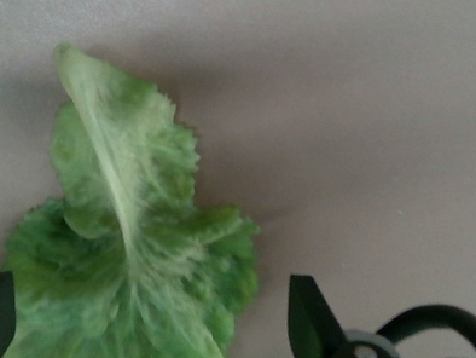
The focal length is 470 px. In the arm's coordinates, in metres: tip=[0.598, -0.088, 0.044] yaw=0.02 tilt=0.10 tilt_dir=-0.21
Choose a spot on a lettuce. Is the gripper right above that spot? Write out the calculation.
Lettuce: pixel (133, 278)
Spot straight below the gripper: (152, 245)
Gap right in the picture ≈ -0.009 m
Gap up in the picture ≈ -0.015 m
Picture right, in the arm's axes = (cos(yaw), sin(yaw)) = (cos(0.02), sin(0.02)) = (1.000, 0.020)
Picture up, in the arm's axes = (-sin(yaw), cos(yaw)) = (-0.020, 1.000)
Move = gap right · picture right + gap up · picture up = -0.009 · (1.000, 0.020) + (-0.015) · (-0.020, 1.000) = (-0.009, -0.015) m
Target = tip + move = (0.598, -0.088) + (-0.009, -0.015) = (0.589, -0.103) m
Length of the move = √((-0.009)² + (-0.015)²) = 0.017 m
Lined up (within 0.02 m)? 0.017 < 0.02, so yes
